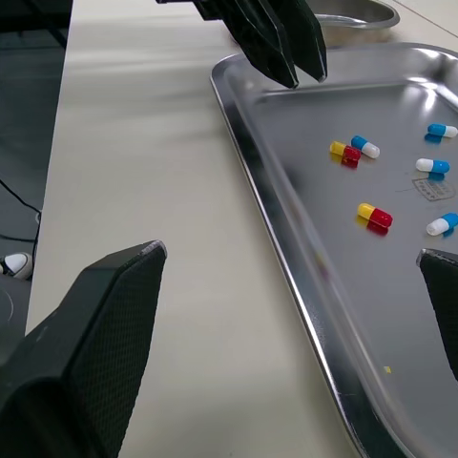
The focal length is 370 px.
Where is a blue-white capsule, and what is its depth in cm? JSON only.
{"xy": [362, 143], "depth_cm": 23.6}
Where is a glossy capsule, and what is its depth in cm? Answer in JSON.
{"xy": [374, 215], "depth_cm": 19.0}
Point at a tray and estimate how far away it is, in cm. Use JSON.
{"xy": [353, 276], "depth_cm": 16.7}
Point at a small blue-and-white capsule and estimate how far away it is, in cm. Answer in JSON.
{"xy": [450, 219], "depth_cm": 19.1}
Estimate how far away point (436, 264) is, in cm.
9.6
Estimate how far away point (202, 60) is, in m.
0.316
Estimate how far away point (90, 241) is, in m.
0.175
